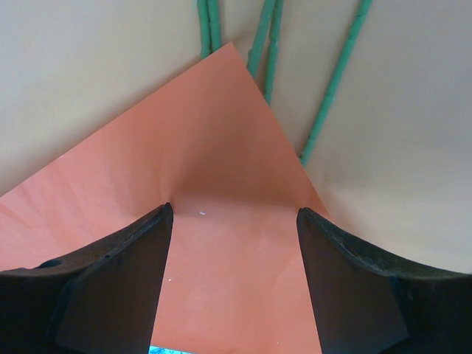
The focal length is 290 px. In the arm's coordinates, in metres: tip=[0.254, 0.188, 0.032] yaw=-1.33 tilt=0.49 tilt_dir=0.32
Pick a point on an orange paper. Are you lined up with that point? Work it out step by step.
Orange paper: at (202, 147)
Where the gripper would land: (236, 196)
Gap right in the image ≈ -0.018 m
Gap up in the image ≈ 0.030 m
Image right, in the arm's axes = (cos(yaw), sin(yaw)) = (cos(-1.33), sin(-1.33)) = (0.238, -0.971)
Image up, in the arm's axes = (-sin(yaw), cos(yaw)) = (0.971, 0.238)
Move = gap right · image right + gap up · image up = -0.018 · (0.238, -0.971) + 0.030 · (0.971, 0.238) = (0.025, 0.025) m
Target = tip + move = (0.254, 0.188) + (0.025, 0.025) = (0.279, 0.213) m
Length of the move = √(0.025² + 0.025²) = 0.035 m
Lined up (within 0.02 m)? 0.035 ≥ 0.02, so no
